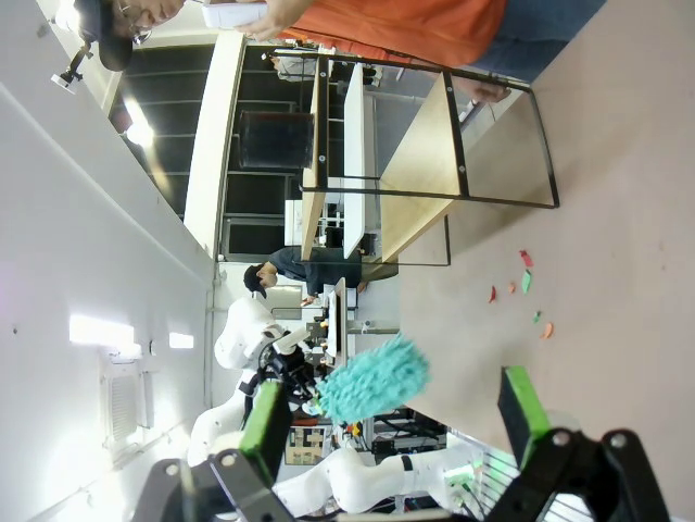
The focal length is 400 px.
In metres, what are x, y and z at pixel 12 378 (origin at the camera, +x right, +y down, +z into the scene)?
(-1.842, 0.594, 1.609)

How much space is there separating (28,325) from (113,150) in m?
1.688

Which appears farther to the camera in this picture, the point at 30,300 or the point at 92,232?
the point at 92,232

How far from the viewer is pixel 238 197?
5.917 m

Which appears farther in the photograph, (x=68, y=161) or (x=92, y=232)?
(x=92, y=232)

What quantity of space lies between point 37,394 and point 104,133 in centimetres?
202.3

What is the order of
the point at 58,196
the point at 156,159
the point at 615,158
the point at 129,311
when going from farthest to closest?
the point at 156,159
the point at 129,311
the point at 58,196
the point at 615,158

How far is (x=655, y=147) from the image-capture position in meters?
0.311

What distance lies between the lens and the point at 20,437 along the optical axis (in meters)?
1.570

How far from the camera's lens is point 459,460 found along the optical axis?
2.937 feet

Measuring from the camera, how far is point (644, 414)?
0.319 meters

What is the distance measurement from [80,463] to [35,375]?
834 millimetres

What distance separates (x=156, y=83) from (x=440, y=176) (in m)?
6.407

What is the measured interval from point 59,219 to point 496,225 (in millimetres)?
2623

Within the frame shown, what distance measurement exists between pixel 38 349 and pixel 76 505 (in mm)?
1151

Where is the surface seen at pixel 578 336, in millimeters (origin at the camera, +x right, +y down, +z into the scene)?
(315, 84, 456)

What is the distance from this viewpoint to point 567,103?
1.517 ft

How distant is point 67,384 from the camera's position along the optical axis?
221.1cm

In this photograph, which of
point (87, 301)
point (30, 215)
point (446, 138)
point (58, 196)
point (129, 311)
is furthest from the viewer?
point (129, 311)

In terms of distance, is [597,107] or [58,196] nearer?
[597,107]

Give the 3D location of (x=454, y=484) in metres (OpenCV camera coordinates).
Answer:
(0.291, 0.539, 0.885)

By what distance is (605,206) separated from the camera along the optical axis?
406 mm

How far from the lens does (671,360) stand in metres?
0.291
